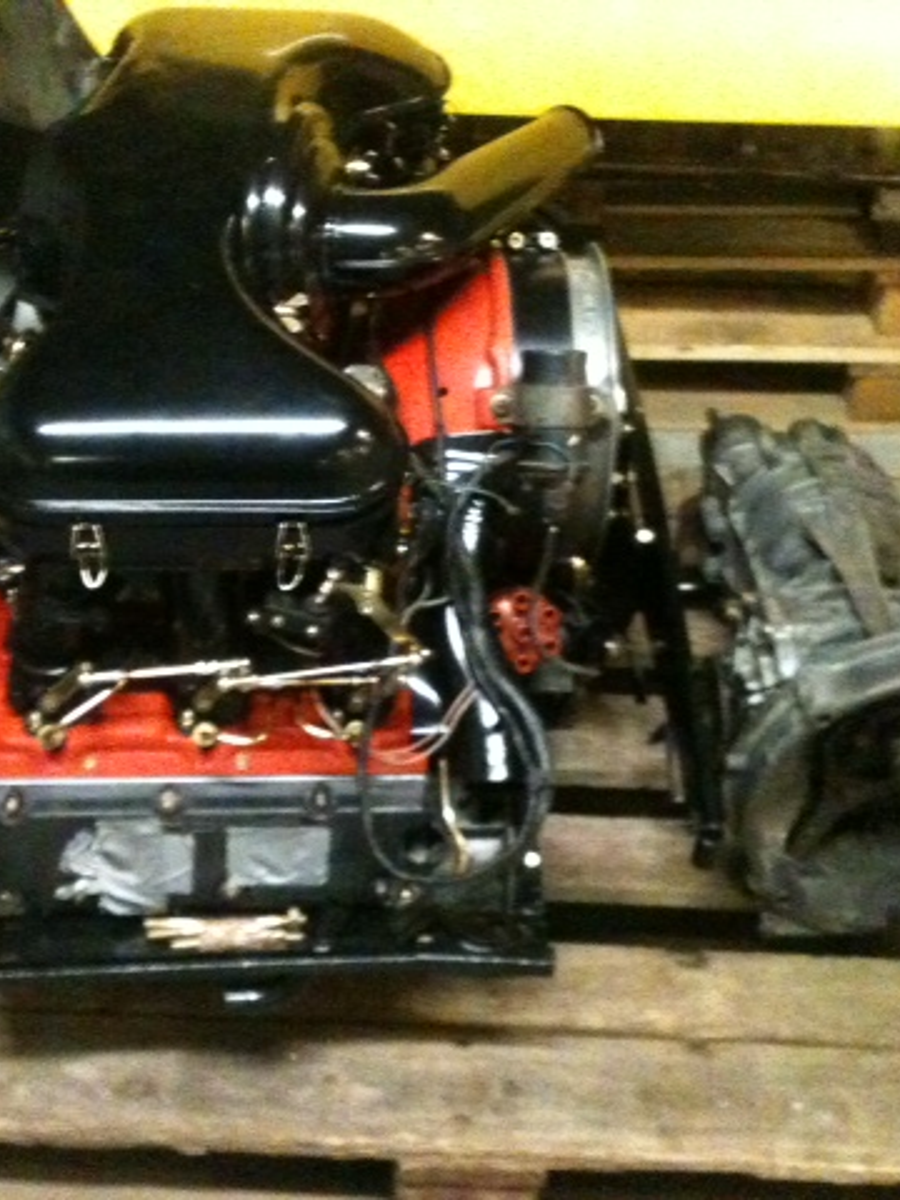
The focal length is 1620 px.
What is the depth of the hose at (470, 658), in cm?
130.1
